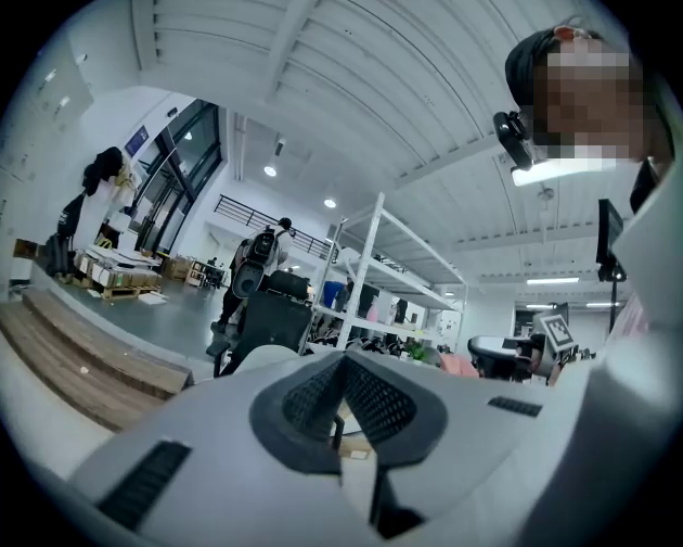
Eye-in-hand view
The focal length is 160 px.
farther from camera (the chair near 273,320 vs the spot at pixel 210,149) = The spot at pixel 210,149
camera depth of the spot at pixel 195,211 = 4.00 metres
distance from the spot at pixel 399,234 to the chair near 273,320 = 1.30 metres
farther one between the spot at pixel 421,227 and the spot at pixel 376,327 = The spot at pixel 421,227
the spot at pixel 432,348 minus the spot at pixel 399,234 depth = 0.66 metres
